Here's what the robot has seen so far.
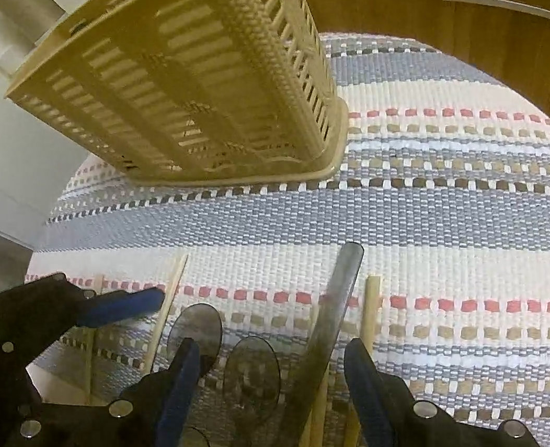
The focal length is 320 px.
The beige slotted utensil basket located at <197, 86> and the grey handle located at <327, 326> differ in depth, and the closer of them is the beige slotted utensil basket.
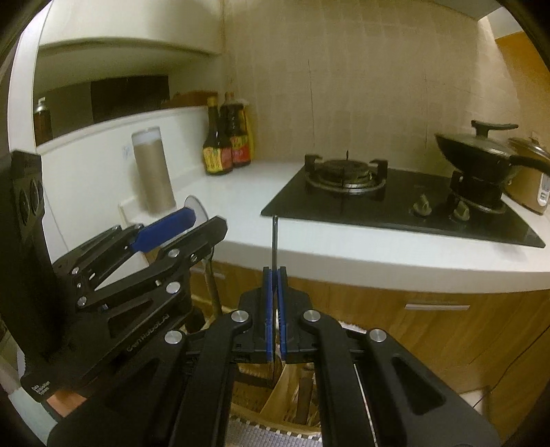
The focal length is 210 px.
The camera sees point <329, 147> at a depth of 0.76 m.
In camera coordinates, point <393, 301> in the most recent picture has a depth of 0.29 m.
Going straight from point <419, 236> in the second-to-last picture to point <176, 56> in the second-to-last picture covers 0.15 m.
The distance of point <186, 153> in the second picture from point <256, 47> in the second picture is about 0.53 m.
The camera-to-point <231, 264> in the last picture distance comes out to 0.36 m.
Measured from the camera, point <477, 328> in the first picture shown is 0.13 m away.
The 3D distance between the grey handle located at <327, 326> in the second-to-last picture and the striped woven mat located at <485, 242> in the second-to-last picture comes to 0.10 m.
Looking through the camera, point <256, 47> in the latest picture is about 0.64 m away.
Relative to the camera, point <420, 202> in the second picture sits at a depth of 0.34 m.
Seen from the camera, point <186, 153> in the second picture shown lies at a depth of 0.63 m.
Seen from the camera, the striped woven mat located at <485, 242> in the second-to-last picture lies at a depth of 0.15 m.
